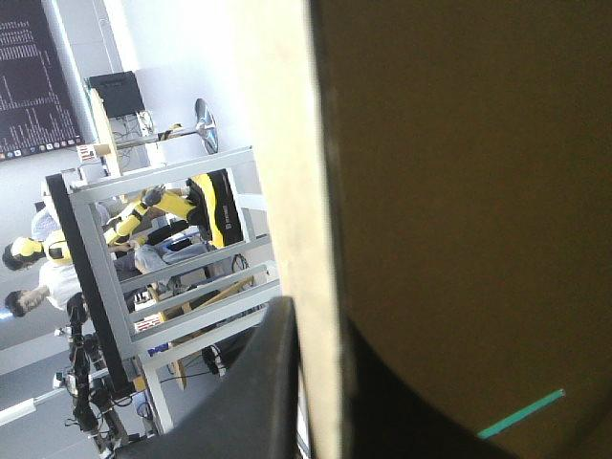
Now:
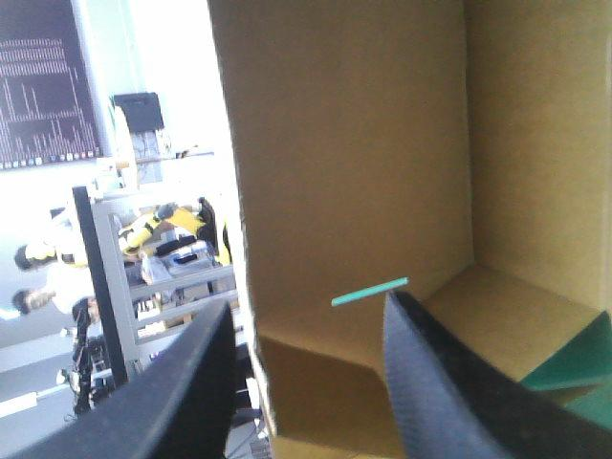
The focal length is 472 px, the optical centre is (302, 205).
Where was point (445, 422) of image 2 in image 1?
on the gripper
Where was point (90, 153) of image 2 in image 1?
[70, 141]
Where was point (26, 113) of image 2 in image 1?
[0, 102]
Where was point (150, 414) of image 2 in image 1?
on the gripper
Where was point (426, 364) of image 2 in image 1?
on the gripper
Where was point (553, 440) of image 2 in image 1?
on the gripper
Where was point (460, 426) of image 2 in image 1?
on the gripper
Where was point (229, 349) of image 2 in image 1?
on the gripper
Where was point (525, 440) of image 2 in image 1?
on the gripper
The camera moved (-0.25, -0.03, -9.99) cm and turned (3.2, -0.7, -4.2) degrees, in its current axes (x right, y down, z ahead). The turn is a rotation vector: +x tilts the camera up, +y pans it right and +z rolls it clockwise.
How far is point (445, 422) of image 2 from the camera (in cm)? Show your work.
In image 1: it moves with the camera, so can't triangulate
Depth ≈ 7.3 cm
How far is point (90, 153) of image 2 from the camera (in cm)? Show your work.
In image 1: (70, 141)
Lens distortion: small
With the camera's turn undone = (70, 141) rotated by (-3.2, 0.7, 4.2) degrees = (83, 152)
Shift in x = 83 − 90 = -7 px, too small to triangulate
Depth ≈ 374.5 cm
